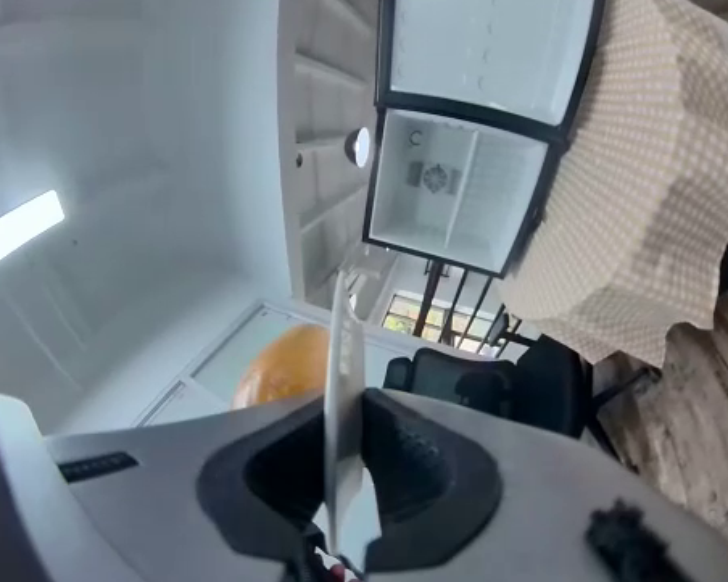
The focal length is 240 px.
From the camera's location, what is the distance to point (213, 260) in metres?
1.932

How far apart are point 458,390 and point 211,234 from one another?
7.063 feet

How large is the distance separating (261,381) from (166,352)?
5.937 feet

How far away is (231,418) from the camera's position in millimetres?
71

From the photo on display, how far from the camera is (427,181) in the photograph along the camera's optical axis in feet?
2.571

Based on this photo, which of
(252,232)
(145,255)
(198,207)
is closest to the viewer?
(145,255)

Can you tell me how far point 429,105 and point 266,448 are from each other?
630mm

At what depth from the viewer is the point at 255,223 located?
1839 millimetres

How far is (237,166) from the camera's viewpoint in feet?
5.191

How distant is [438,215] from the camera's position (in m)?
0.839

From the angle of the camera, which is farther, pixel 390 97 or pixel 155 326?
pixel 155 326

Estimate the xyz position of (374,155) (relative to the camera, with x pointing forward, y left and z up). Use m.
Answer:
(0.604, -0.030, 0.369)

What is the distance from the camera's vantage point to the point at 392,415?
0.085 metres

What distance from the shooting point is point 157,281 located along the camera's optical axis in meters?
1.477

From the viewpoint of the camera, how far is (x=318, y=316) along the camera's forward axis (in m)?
2.041

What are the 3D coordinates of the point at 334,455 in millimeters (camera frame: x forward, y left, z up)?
(87, 11, -65)

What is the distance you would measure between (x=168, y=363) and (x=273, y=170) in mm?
1496

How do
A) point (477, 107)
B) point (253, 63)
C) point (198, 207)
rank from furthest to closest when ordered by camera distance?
point (198, 207) → point (253, 63) → point (477, 107)

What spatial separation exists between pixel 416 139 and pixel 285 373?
2.740 ft

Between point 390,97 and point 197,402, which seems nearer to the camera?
point 390,97

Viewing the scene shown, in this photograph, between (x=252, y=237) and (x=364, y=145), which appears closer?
(x=252, y=237)

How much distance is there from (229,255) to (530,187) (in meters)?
2.343

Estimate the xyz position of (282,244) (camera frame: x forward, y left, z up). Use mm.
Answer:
(1878, 658, 371)
